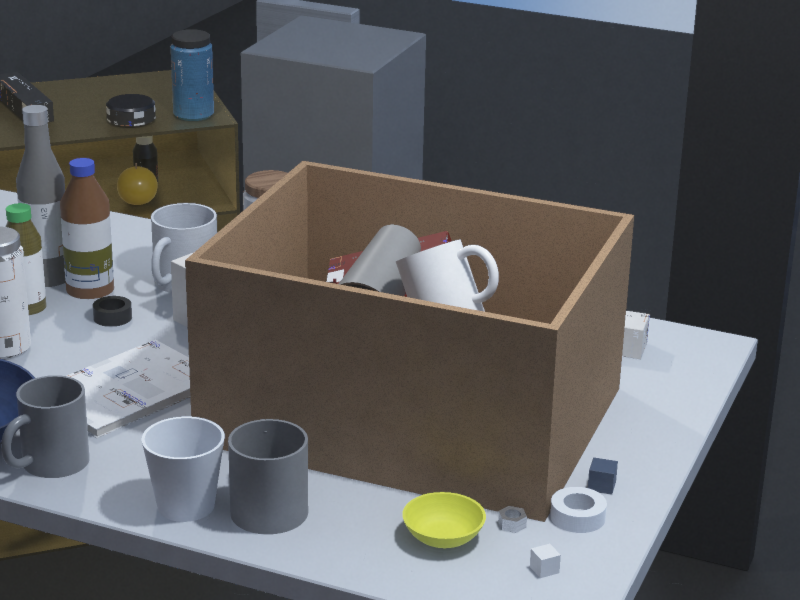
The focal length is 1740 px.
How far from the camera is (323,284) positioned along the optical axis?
175.3 cm

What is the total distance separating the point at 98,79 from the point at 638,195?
208.4 centimetres

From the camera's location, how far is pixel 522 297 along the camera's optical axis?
2.007m

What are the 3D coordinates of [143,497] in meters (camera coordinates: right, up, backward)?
(-0.265, -0.204, -1.797)

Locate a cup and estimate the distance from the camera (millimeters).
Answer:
(184, 466), 1717 millimeters

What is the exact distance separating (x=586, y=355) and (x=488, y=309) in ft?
0.774

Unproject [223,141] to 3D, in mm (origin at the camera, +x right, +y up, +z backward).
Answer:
(-320, 287, -3155)

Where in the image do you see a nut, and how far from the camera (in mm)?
(512, 519), 1749 mm

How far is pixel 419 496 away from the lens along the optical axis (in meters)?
1.761

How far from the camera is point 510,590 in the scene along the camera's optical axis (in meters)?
1.664

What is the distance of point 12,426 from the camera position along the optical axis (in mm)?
1782

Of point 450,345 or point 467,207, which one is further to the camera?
point 467,207

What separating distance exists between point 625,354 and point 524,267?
19.3 cm

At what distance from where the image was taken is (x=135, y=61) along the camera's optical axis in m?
5.882

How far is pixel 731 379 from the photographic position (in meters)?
2.047

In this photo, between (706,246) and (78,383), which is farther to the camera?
(706,246)

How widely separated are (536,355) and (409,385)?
0.145 m

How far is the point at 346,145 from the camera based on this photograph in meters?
4.427

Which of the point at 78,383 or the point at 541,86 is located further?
the point at 541,86
